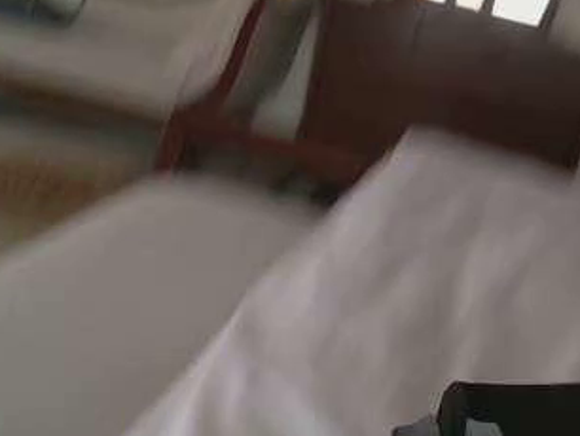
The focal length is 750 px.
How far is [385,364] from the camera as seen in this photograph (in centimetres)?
64.1

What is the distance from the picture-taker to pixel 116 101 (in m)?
2.930

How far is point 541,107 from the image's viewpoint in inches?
110.44

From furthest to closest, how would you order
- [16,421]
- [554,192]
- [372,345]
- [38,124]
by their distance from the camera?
1. [38,124]
2. [554,192]
3. [16,421]
4. [372,345]

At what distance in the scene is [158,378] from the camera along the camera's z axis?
89.5 centimetres

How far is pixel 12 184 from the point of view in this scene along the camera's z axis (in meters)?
2.666

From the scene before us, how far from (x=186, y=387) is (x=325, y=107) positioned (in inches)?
97.41

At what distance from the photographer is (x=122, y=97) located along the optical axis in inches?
115.00

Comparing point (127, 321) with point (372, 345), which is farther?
point (127, 321)

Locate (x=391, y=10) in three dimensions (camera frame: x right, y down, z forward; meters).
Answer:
(0.391, -0.792, 2.877)

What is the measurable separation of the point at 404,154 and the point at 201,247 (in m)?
0.432

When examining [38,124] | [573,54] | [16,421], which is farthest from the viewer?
[38,124]

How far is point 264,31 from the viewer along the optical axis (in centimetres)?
284.5

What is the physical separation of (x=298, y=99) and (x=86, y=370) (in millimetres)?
2502

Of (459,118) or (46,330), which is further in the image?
(459,118)

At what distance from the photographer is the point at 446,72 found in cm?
286.9

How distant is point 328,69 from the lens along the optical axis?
9.813 ft

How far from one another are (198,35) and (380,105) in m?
0.782

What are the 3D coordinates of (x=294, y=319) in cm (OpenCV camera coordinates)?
(0.6, 9.9, 73.5)

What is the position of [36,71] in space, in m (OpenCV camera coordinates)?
(-0.936, -0.547, 3.008)

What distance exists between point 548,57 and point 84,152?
72.58 inches

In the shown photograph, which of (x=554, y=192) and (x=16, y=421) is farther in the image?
(x=554, y=192)

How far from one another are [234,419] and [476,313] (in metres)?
0.349
